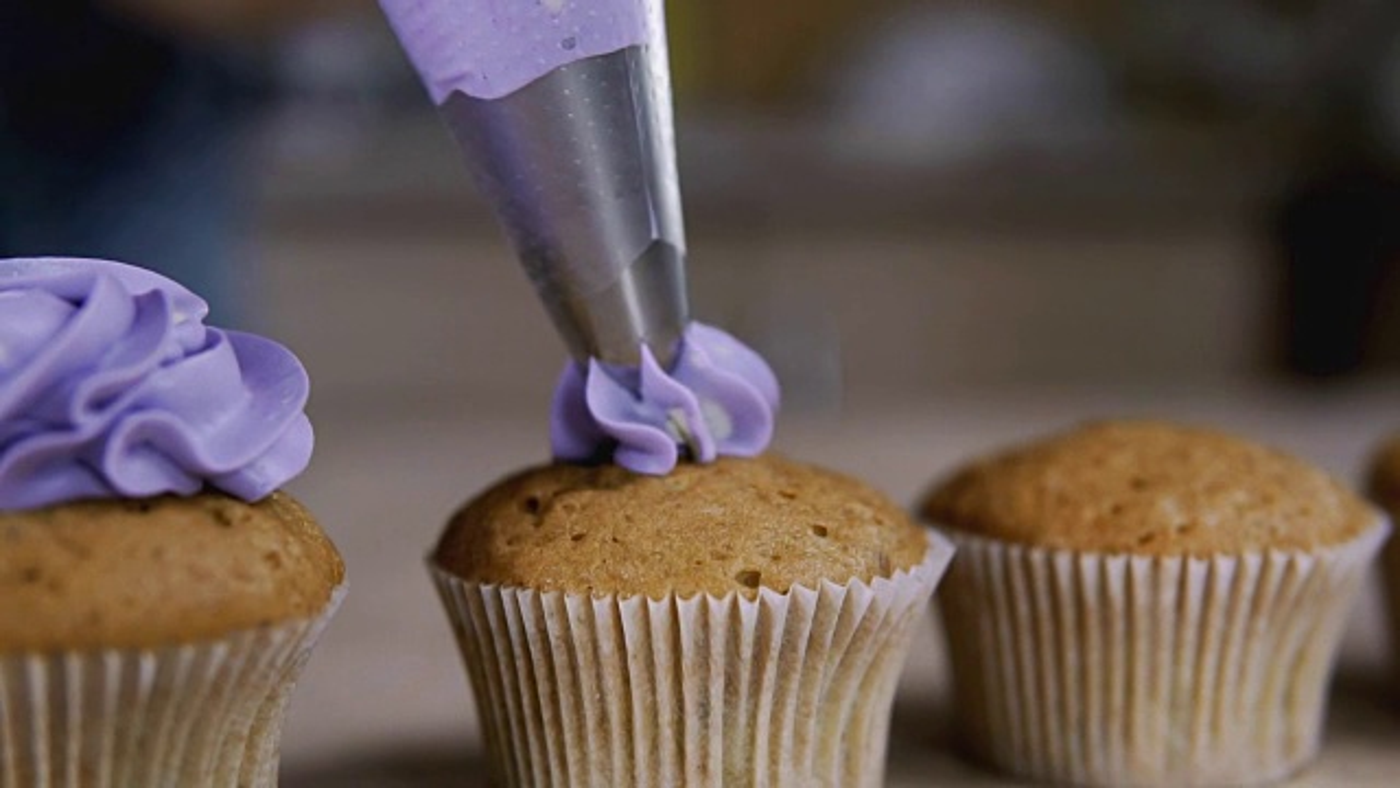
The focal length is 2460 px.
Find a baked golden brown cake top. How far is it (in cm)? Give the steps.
Position in the image: (679, 530)
Endpoints: (438, 543), (919, 530)
Span in the image = √((919 − 438)² + (543 − 530)²) = 481 px
Physical span ≈ 6.4 cm
Distance = focal length × physical span / span in the image = 2460 × 6.4 / 481 = 32.7 cm
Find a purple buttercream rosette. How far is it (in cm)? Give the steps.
Position in the image: (668, 406)
Endpoints: (552, 423), (777, 388)
Span in the image = √((777 − 552)² + (423 − 388)²) = 228 px
Physical span ≈ 3.2 cm
Distance = focal length × physical span / span in the image = 2460 × 3.2 / 228 = 34.5 cm
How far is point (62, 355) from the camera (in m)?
0.29
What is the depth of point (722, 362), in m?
0.34
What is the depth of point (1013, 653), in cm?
36.9
